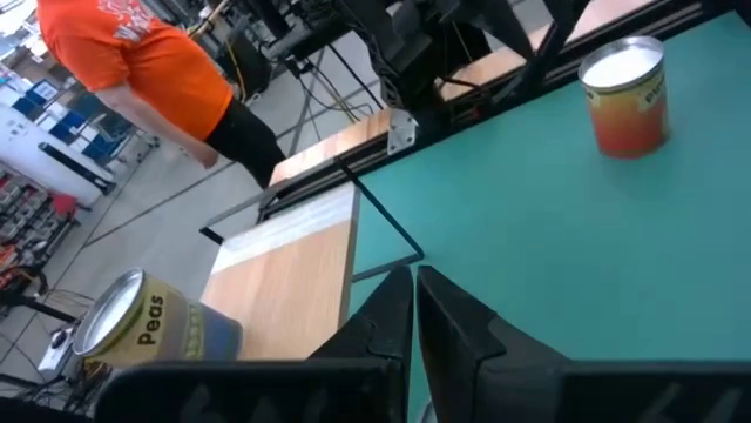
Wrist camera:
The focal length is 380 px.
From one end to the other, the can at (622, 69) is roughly 4.5 in.
